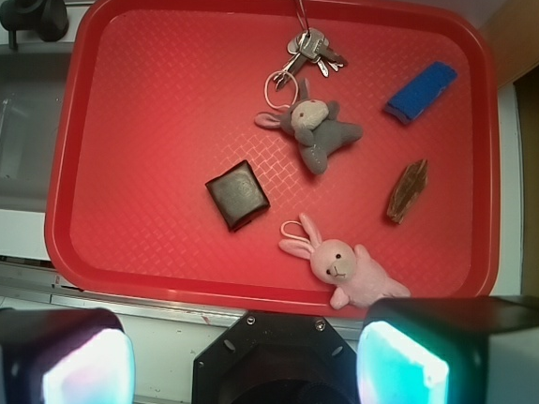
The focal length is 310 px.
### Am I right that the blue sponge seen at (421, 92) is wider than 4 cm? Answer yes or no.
No.

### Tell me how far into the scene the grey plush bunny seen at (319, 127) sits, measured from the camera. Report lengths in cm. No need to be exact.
26

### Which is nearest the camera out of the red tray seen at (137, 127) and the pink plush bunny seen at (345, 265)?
pink plush bunny

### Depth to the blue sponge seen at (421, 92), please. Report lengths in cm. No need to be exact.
28

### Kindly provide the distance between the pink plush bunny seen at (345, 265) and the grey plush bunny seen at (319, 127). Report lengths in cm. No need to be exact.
12

